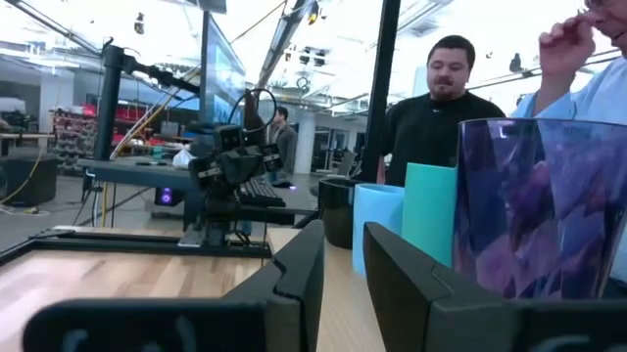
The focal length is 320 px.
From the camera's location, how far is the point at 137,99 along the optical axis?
11.298 ft

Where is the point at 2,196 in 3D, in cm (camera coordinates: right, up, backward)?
(-268.6, -14.2, -269.3)

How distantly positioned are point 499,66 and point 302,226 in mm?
3687

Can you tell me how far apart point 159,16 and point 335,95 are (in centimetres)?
250.0

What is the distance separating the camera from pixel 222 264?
0.65m

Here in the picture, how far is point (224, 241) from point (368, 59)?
4.26 meters

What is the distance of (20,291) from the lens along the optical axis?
1.577 ft

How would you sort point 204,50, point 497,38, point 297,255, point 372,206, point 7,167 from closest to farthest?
1. point 297,255
2. point 372,206
3. point 204,50
4. point 7,167
5. point 497,38

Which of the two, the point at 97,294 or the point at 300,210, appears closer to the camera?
the point at 97,294

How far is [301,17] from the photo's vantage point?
279.1 cm

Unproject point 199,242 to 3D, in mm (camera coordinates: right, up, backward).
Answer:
(-269, -147, -731)

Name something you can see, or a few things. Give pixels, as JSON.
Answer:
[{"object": "tumbler", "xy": [539, 204]}]

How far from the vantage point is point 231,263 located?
2.152 ft

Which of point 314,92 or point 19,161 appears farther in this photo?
point 314,92

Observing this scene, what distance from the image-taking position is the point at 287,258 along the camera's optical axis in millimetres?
76

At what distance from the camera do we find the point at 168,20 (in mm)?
3988

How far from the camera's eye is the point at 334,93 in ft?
15.30

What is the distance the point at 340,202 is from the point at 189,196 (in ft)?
2.34
